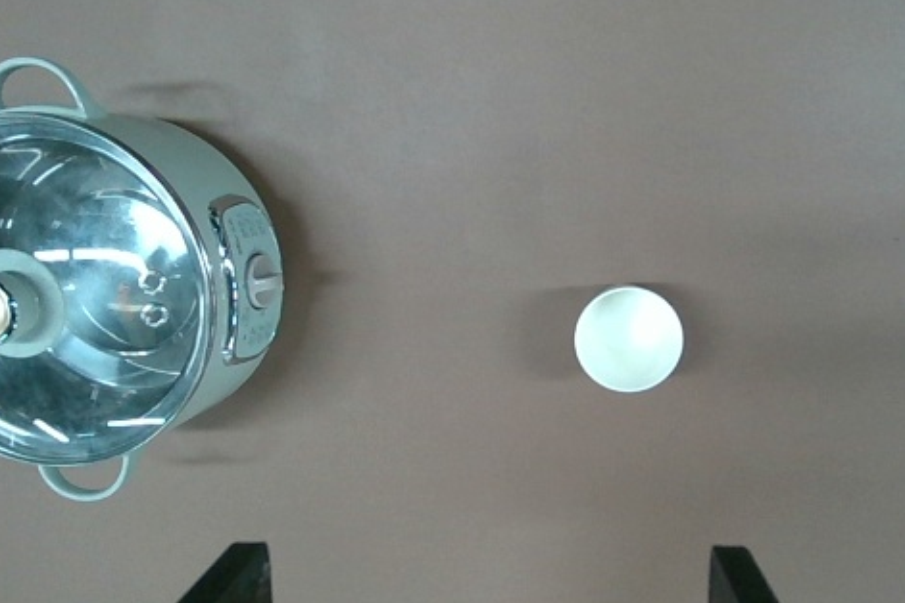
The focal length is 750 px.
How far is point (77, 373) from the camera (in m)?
0.580
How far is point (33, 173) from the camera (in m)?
0.529
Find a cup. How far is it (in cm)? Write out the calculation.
Pixel: (631, 335)
Edge pixels: (575, 339), (683, 339)
Span in the image = 683 - 575 = 108 px
Real span: about 7.7 cm
Distance = focal length * real span / span in the image = 750 * 7.7 / 108 = 53.5 cm
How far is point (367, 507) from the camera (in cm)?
66.3
